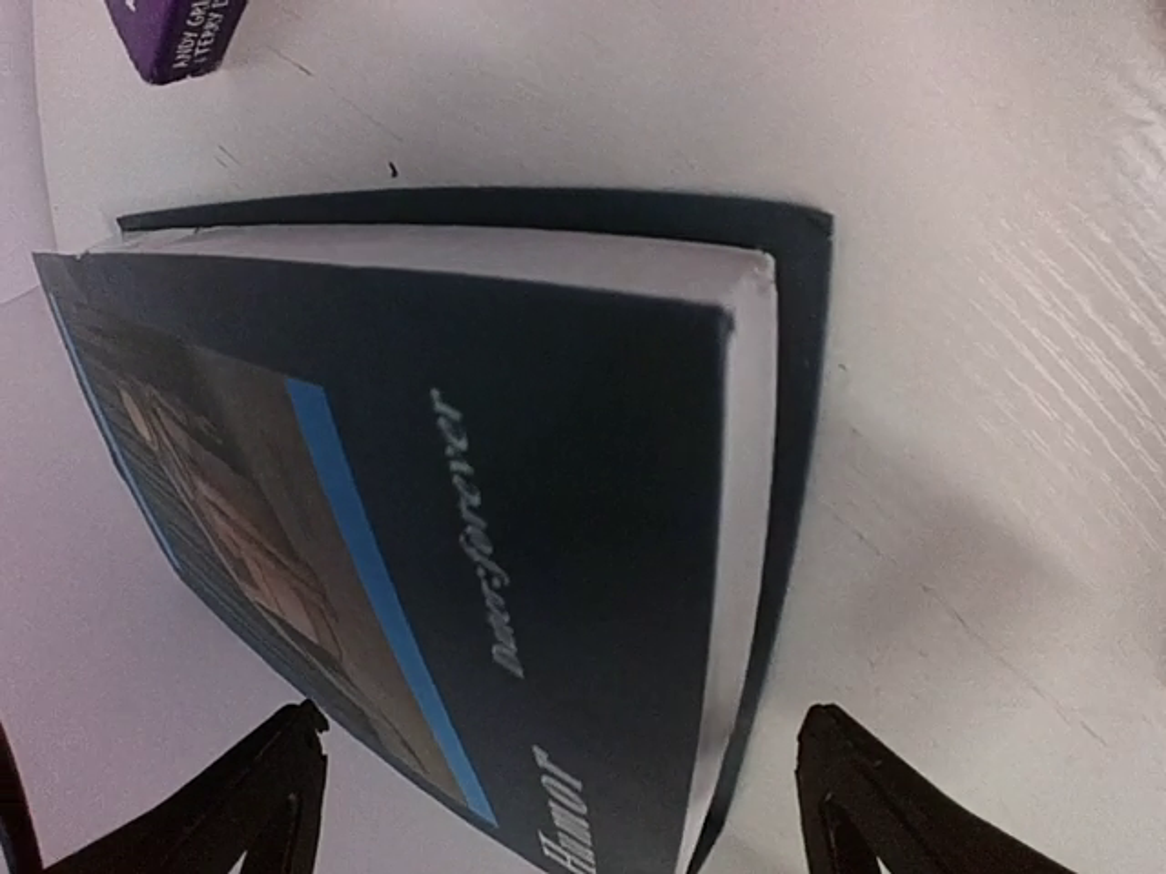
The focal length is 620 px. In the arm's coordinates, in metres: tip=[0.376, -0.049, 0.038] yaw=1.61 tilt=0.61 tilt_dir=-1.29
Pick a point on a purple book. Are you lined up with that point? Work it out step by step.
Purple book: pixel (175, 40)
Spot straight below the gripper: (566, 744)
Gap right in the image ≈ -0.121 m
Gap up in the image ≈ 0.112 m
Image right, in the arm's axes = (cos(yaw), sin(yaw)) = (cos(1.61), sin(1.61)) = (-0.039, 0.999)
Image up, in the arm's axes = (-sin(yaw), cos(yaw)) = (-0.999, -0.039)
Move = gap right × image right + gap up × image up = -0.121 × (-0.039, 0.999) + 0.112 × (-0.999, -0.039) = (-0.107, -0.125) m
New position = tip + move = (0.376, -0.049) + (-0.107, -0.125) = (0.269, -0.174) m
Length of the move = √((-0.107)² + (-0.125)²) = 0.165 m
Lined up (within 0.02 m)? 0.165 ≥ 0.02, so no
